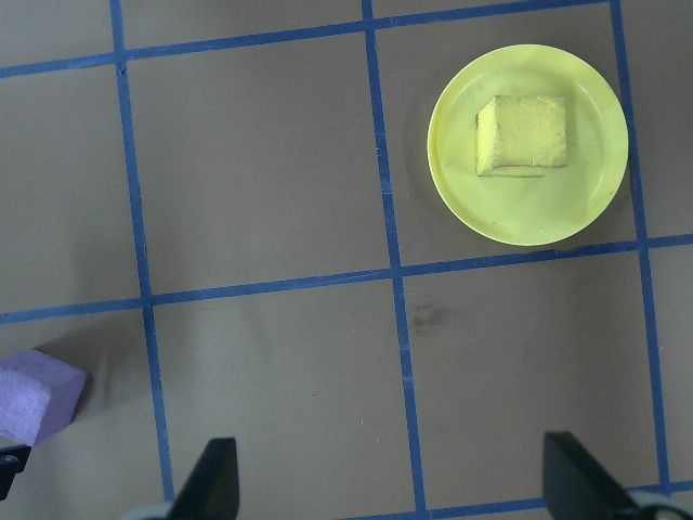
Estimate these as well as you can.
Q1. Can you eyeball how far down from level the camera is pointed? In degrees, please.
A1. 88°

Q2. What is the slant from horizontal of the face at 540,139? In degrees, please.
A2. 1°

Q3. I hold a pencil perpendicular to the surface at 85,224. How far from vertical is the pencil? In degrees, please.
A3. 0°

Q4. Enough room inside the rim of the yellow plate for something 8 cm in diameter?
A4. Yep

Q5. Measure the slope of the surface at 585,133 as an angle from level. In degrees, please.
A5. 4°

